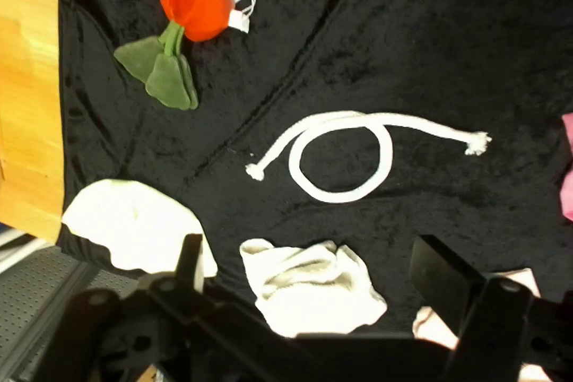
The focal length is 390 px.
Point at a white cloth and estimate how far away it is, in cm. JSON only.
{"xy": [317, 295], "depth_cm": 54.0}
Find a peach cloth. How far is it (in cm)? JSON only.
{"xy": [430, 329], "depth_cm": 55.3}
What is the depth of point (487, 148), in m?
0.454
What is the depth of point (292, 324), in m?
0.633
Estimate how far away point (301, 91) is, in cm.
48.7
